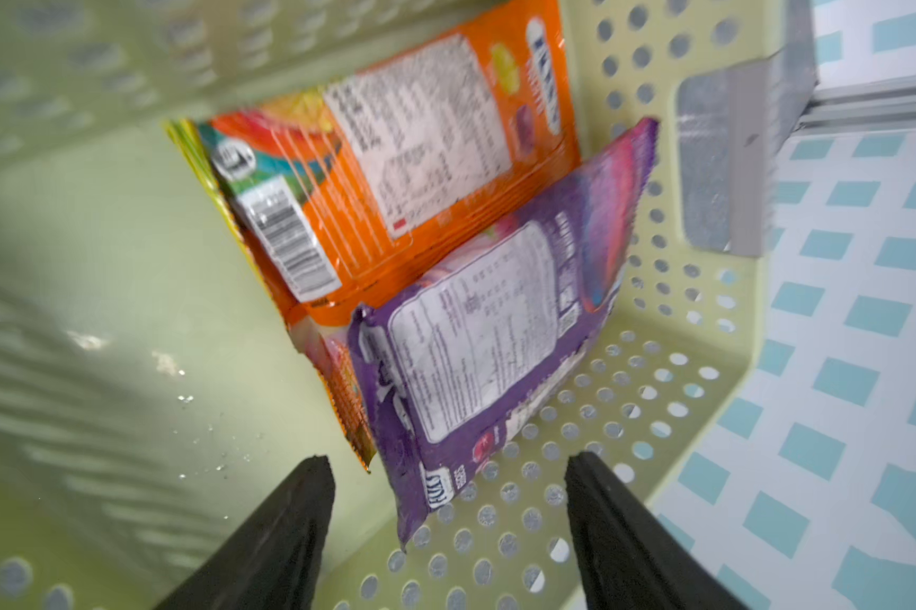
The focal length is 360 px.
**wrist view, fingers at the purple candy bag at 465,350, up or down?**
up

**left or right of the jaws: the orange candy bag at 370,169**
left

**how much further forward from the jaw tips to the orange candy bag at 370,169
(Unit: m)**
~0.05 m

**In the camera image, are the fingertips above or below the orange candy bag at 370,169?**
below

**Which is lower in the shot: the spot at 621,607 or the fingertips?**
the spot at 621,607

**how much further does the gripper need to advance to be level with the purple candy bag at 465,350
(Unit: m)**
~0.03 m

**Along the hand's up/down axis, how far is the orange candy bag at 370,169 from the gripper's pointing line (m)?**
up by 0.07 m

